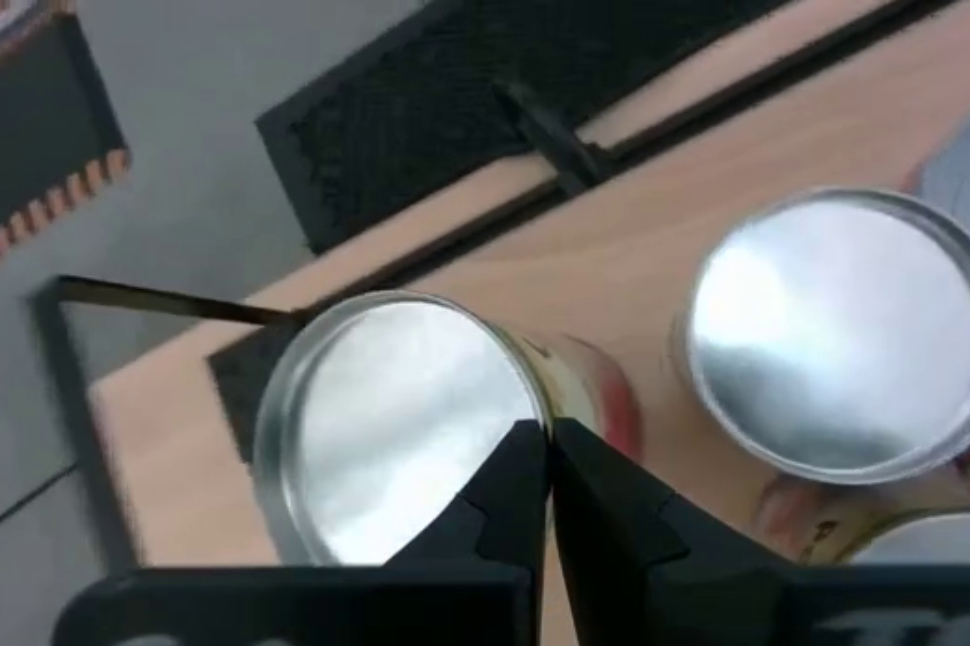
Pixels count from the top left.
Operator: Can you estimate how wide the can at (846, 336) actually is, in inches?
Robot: I'd estimate 2.7 inches.
